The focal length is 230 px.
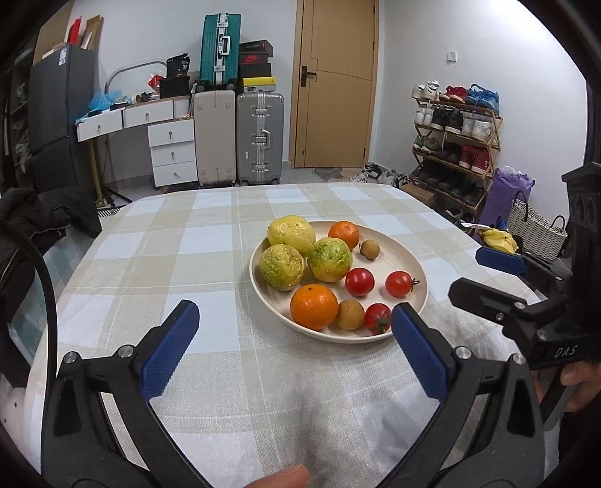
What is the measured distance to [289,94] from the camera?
2.643 meters

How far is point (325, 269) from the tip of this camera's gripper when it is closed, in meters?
0.150

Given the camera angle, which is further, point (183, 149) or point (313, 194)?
point (183, 149)

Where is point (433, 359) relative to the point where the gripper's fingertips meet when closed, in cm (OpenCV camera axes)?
(5.1, 1.1, -6.6)

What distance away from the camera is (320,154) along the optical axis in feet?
10.639

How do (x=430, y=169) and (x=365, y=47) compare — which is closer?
(x=430, y=169)

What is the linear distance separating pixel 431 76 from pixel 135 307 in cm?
309.7

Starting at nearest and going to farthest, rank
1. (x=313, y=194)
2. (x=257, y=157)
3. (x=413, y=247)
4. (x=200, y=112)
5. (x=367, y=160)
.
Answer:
(x=413, y=247) → (x=313, y=194) → (x=200, y=112) → (x=257, y=157) → (x=367, y=160)

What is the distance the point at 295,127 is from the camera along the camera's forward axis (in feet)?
9.613

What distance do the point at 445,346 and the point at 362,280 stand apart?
7.86 inches

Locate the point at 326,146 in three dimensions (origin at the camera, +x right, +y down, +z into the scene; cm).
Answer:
(46.2, -132.0, 320.0)

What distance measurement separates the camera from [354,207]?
52.8 cm

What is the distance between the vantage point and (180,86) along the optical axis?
152.5cm

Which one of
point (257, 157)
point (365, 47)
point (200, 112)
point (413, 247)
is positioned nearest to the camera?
point (413, 247)

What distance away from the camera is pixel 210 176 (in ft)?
6.408

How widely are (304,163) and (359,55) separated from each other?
1.893 metres

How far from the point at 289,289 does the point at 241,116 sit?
6.253 ft

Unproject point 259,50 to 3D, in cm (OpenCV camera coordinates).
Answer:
(-34.9, -181.3, 169.9)

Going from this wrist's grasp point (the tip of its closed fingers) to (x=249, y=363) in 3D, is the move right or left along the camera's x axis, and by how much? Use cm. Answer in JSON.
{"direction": "left", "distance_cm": 4.5}

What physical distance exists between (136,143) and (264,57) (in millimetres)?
1699

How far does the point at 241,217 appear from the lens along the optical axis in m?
0.458

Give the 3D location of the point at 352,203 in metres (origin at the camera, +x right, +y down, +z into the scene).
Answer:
(0.139, -0.079, 0.548)

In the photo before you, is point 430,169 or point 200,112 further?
point 430,169

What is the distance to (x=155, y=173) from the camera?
1.757m

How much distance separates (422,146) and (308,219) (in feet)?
6.678

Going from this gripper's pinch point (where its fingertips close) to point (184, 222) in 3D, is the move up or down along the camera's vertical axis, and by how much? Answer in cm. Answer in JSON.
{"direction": "up", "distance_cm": 6.2}

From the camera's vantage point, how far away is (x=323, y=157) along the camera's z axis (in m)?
3.270
